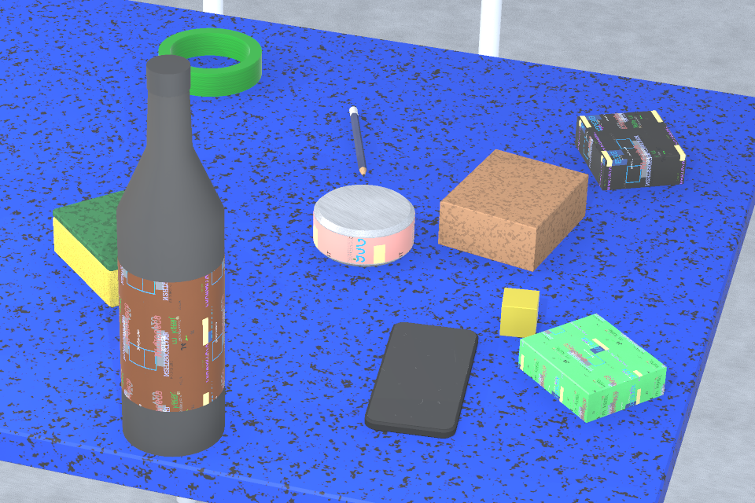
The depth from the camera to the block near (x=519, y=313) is 1.9 m.
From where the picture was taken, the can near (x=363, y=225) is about 2.0 m away.
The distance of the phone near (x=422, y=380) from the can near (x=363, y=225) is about 0.2 m.
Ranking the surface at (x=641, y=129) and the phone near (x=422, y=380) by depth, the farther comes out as the surface at (x=641, y=129).
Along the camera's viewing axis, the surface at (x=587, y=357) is 1.8 m out.
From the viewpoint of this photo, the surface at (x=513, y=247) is 2.0 m away.
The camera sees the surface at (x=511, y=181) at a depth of 2.0 m.
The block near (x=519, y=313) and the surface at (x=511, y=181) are 0.2 m apart.
